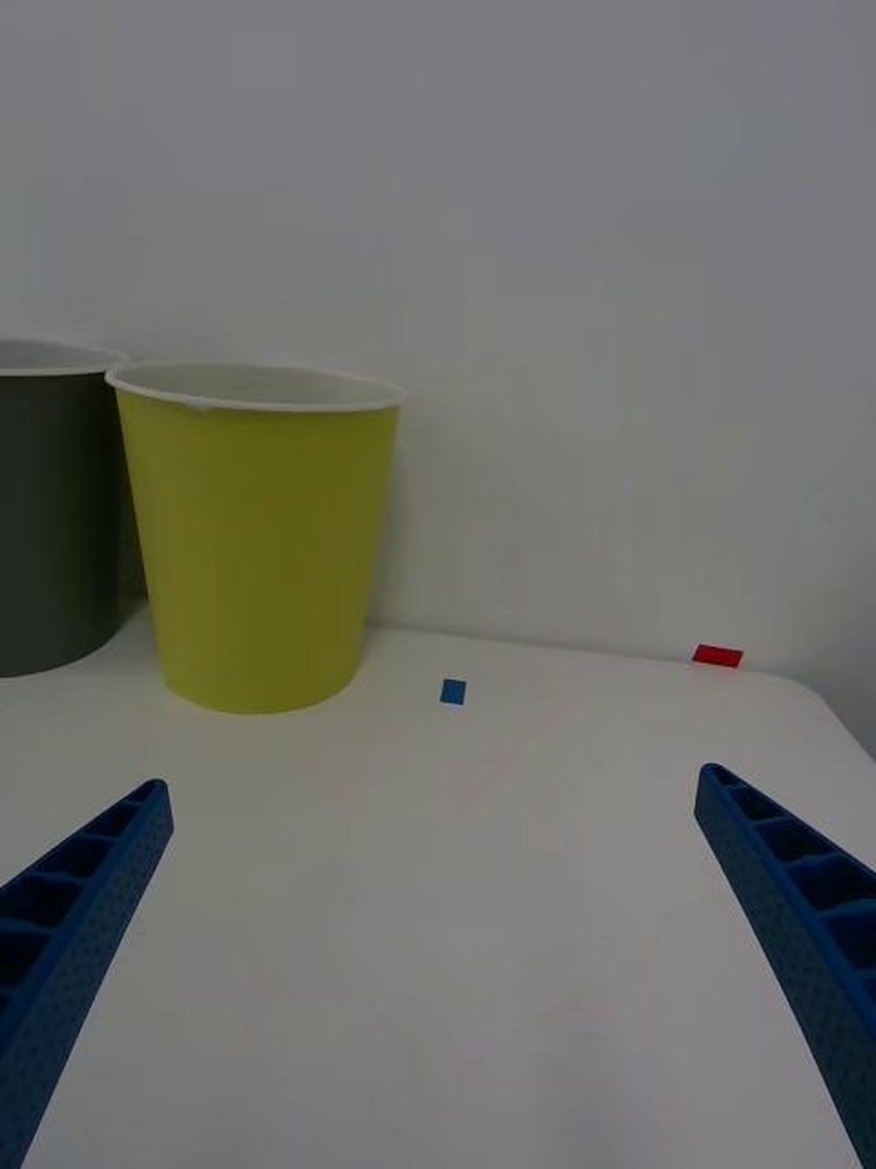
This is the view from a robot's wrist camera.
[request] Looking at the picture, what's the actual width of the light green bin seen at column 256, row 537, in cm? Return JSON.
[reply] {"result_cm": 16.9}
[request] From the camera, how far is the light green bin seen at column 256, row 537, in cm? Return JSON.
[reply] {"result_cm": 46.5}
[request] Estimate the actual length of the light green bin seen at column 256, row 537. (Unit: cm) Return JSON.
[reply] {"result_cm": 27.9}
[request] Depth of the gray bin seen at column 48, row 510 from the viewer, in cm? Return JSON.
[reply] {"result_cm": 51.3}
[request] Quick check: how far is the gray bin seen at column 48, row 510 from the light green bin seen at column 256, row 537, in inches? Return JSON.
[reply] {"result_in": 6.7}
